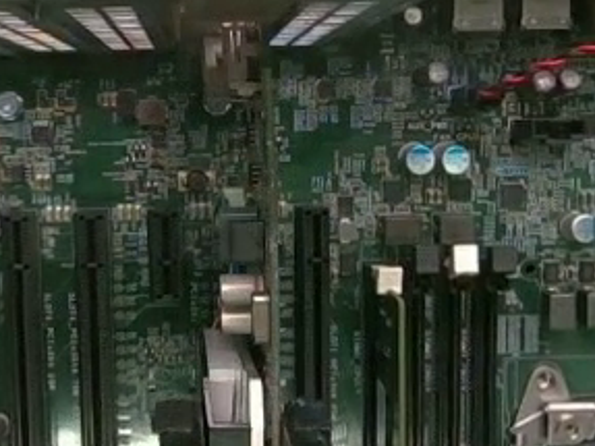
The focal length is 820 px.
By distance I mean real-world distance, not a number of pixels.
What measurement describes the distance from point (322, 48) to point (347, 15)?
3.00 inches

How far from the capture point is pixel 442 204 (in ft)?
0.78

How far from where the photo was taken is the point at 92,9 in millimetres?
131

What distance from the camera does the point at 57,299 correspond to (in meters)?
0.23

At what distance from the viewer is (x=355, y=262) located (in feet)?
0.77

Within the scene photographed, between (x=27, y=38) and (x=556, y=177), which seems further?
(x=556, y=177)

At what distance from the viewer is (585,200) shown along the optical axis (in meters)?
0.24

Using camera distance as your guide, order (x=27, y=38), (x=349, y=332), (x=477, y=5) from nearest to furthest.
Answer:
1. (x=27, y=38)
2. (x=477, y=5)
3. (x=349, y=332)

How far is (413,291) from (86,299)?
3.57 inches

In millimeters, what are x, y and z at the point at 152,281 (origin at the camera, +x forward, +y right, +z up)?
(226, -41, -16)

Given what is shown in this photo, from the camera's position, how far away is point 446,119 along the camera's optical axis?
0.23m

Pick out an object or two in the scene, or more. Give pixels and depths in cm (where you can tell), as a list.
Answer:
- gpu (233, 422)
- green motherboard (571, 164): 24.0 cm

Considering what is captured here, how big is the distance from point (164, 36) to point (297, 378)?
10.6 cm

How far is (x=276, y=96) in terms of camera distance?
0.746 ft

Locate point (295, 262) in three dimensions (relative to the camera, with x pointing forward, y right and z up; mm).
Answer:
(231, -1, -11)

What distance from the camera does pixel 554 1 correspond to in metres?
0.22

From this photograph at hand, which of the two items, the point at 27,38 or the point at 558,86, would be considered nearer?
the point at 27,38

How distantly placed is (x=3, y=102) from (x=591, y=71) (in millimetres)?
164
